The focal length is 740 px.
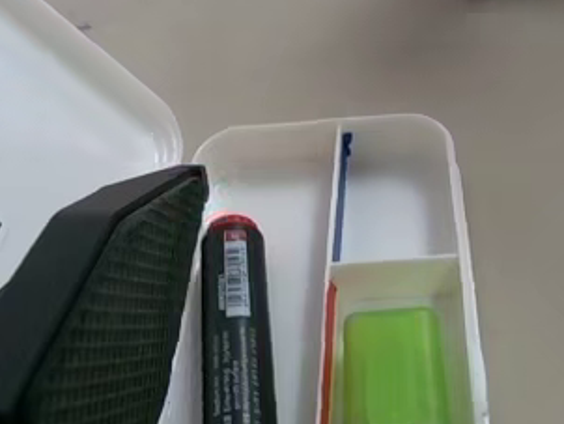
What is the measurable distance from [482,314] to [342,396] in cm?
5.0

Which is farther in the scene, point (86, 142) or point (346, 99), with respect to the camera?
point (346, 99)

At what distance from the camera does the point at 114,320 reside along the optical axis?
3.04 inches

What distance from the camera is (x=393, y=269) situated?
208 millimetres

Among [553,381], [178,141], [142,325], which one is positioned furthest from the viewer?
[178,141]

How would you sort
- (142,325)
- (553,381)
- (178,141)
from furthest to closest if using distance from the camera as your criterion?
1. (178,141)
2. (553,381)
3. (142,325)

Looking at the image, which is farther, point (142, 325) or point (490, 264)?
point (490, 264)

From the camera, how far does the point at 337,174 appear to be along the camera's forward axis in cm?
24.0

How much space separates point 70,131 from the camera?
0.706 feet

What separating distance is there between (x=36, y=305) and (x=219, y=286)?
147 millimetres

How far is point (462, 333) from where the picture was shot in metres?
0.197

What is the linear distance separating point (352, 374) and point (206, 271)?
55 millimetres

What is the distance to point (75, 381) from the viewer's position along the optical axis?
6.9 centimetres

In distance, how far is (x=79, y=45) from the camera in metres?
0.224

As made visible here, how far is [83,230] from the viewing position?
0.255 feet

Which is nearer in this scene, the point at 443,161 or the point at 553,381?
the point at 553,381

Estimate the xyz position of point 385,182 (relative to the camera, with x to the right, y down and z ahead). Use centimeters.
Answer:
(3.5, -1.0, 25.0)

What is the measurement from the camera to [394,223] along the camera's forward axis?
0.778ft

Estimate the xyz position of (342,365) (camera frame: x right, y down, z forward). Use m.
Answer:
(0.016, 0.040, 0.199)

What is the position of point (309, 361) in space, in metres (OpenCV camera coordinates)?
(0.008, 0.042, 0.216)

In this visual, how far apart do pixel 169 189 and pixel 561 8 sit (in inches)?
10.47

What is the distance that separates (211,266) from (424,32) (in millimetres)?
155

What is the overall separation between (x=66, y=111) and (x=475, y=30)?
0.579ft
